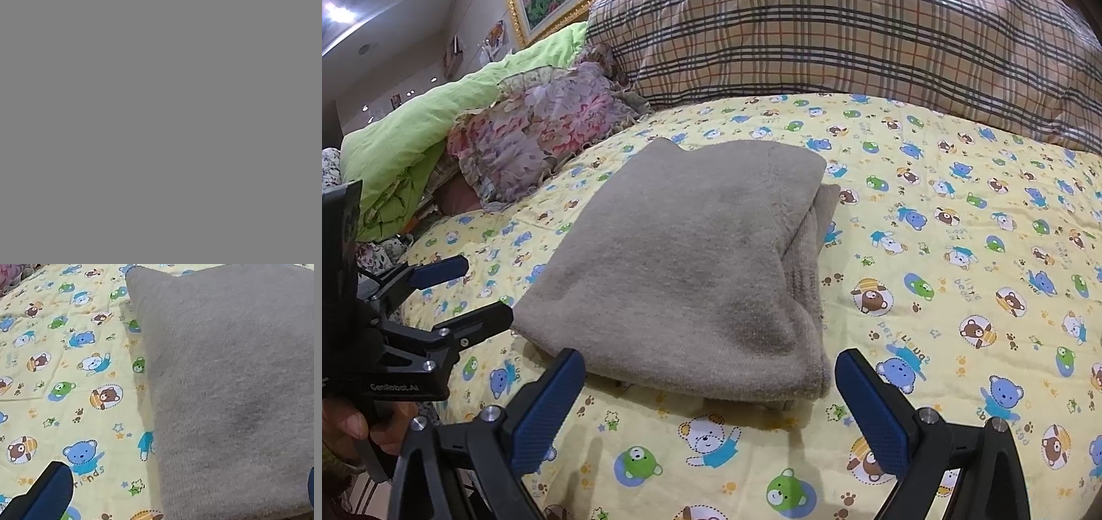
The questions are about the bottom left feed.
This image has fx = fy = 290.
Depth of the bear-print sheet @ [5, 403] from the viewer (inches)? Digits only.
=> 11.3
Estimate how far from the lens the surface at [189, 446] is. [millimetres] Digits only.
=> 169
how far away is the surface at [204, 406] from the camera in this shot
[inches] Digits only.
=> 7.0
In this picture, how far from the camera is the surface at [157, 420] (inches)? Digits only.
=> 7.6
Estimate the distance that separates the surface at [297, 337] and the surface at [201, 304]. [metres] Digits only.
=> 0.082
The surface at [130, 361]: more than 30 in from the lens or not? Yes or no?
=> No
